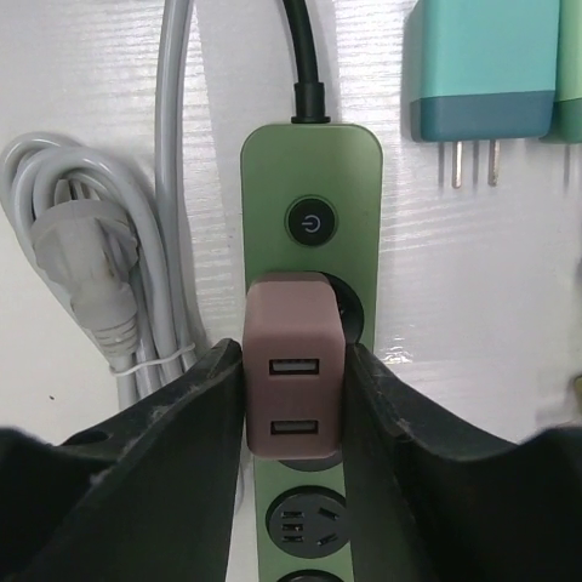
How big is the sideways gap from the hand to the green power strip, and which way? The lateral move that lines the hand up with the green power strip is 0.5 cm to the right.
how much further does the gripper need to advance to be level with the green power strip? To be level with the green power strip, the gripper must still advance 4.2 cm.
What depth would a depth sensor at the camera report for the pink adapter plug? The camera's distance to the pink adapter plug comes out to 11.7 cm.
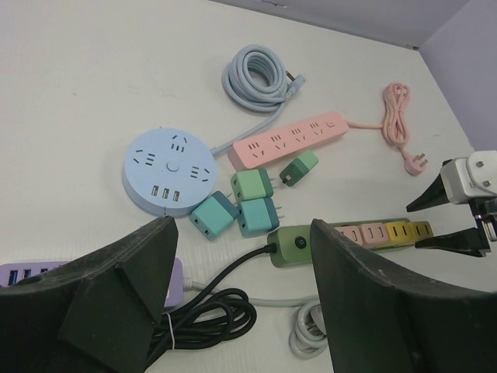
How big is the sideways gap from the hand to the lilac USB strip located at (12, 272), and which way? The lateral move that lines the hand up with the lilac USB strip located at (12, 272) is 19.8 cm to the left.
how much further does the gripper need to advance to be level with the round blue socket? To be level with the round blue socket, the gripper must still advance 15.6 cm.
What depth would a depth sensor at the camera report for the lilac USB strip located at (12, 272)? The camera's distance to the lilac USB strip located at (12, 272) comes out to 25.4 cm.
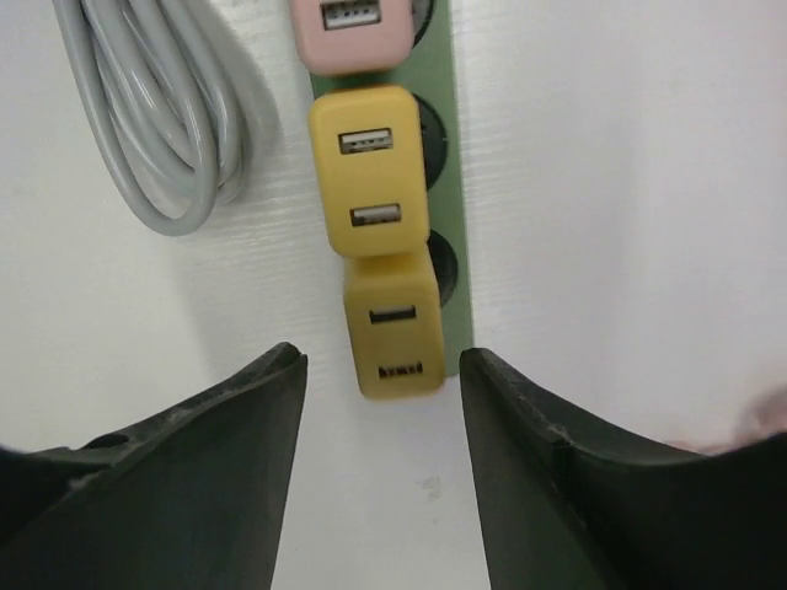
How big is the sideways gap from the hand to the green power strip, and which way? The lateral move that lines the hand up with the green power strip is 1.3 cm to the right.
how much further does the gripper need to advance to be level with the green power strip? To be level with the green power strip, the gripper must still advance 6.4 cm.
